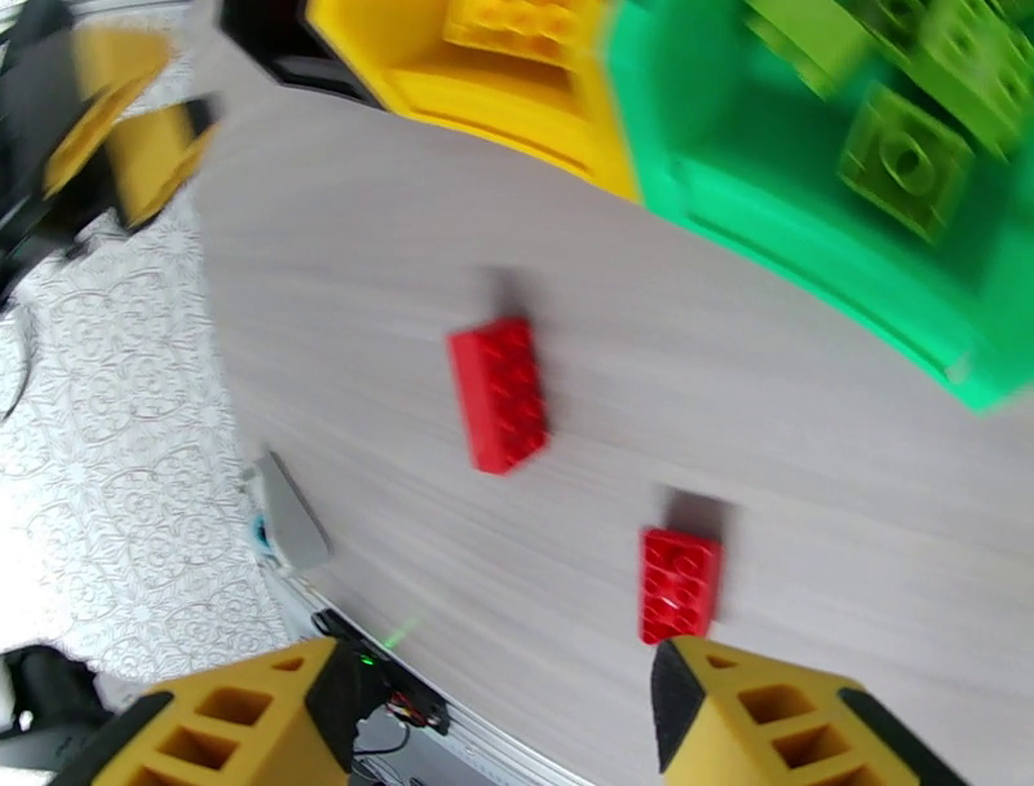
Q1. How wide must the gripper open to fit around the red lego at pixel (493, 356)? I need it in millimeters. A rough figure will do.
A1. 36 mm

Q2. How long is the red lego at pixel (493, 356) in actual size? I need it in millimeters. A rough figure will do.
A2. 62 mm

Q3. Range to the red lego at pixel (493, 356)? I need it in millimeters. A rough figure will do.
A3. 223 mm

